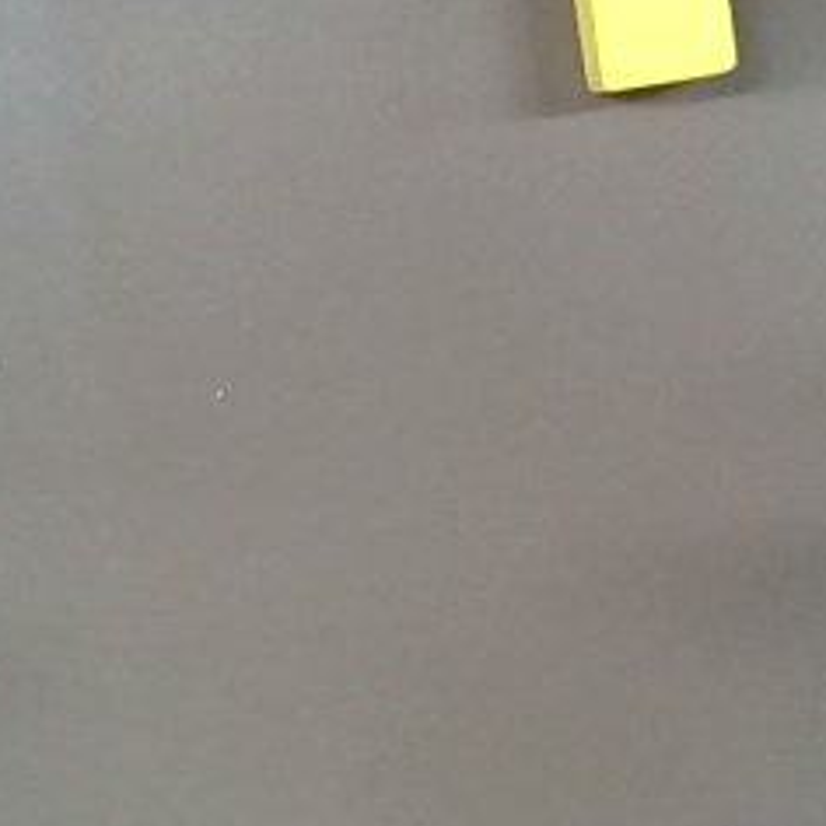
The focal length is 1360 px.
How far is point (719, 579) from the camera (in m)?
0.58
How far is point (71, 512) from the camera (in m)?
0.58
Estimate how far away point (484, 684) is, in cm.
59.5
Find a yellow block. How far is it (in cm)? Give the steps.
Pixel: (649, 1)
Endpoints: (578, 27), (730, 2)
Apparent size = sqrt((730 - 578)^2 + (27 - 2)^2) = 154 px
Actual size ≈ 5.5 cm
Depth = focal length * actual size / apparent size = 1360 * 5.5 / 154 = 48.6 cm
